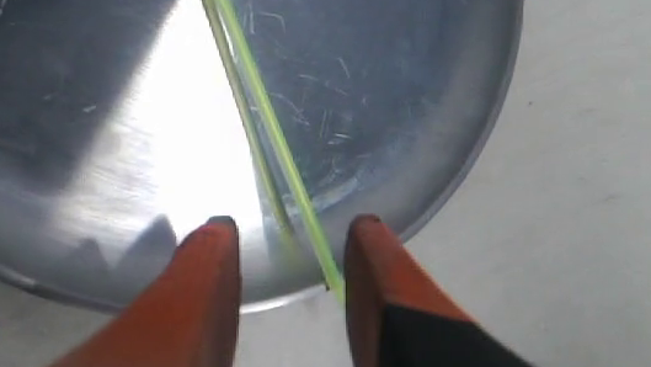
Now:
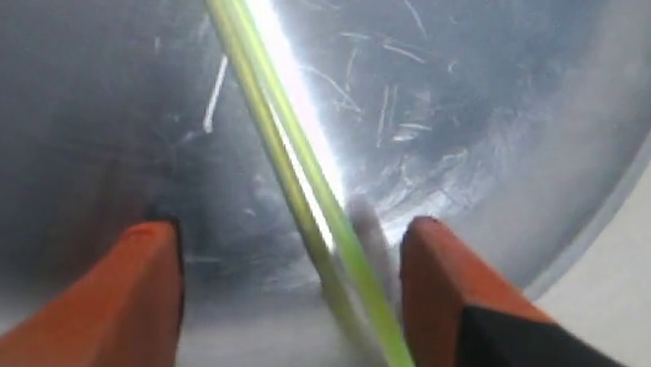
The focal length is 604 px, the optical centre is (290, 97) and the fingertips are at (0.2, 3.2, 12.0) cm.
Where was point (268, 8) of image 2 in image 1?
[257, 58]
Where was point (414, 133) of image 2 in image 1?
[341, 140]
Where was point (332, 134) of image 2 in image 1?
[290, 138]
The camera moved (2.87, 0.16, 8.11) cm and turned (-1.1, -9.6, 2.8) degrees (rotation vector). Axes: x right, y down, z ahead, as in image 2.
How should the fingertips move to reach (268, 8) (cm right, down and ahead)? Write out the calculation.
In image 1: (257, 58)
Lens distortion: small
Without the rotation = (257, 58) rotated by (1.1, 9.6, -2.8) degrees = (356, 45)
Disparity in x = 356 - 268 = 88 px
Pixels from centre = 356 - 290 = 66 px
Depth = (focal length * move right - pixels from centre * move ahead) / disparity = (604 * 2.87 - 66 * 8.11) / 88 = (1733.48 - 535.26) / 88 = 1198.22 / 88 = 13.6 cm
Right of the camera = (x - centre x) * depth / focal length = (268 - 290) * 13.6 / 604 = -0.5 cm
Down from the camera = (y - centre y) * depth / focal length = (8 - 97) * 13.6 / 604 = -2.0 cm
Offset = (right, down, depth) - fingertips = (-0.5, -2.0, 13.6) - (0.2, 3.2, 12.0) = (-0.7, -5.2, 1.6) cm
If I closed now, would that point be between the fingertips? no
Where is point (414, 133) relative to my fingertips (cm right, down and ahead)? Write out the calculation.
In image 1: (341, 140)
Lens distortion: small
Without the rotation = (341, 140) rotated by (1.1, 9.6, -2.8) degrees = (447, 124)
Disparity in x = 447 - 414 = 33 px
Pixels from centre = 447 - 290 = 157 px
Depth = (focal length * move right - pixels from centre * move ahead) / disparity = (604 * 2.87 - 157 * 8.11) / 33 = (1733.48 - 1273.27) / 33 = 460.21 / 33 = 13.9 cm
Right of the camera = (x - centre x) * depth / focal length = (414 - 290) * 13.9 / 604 = 2.9 cm
Down from the camera = (y - centre y) * depth / focal length = (133 - 97) * 13.9 / 604 = 0.8 cm
Offset = (right, down, depth) - fingertips = (2.9, 0.8, 13.9) - (0.2, 3.2, 12.0) = (2.7, -2.4, 1.9) cm
If I closed now, would that point be between the fingertips? no
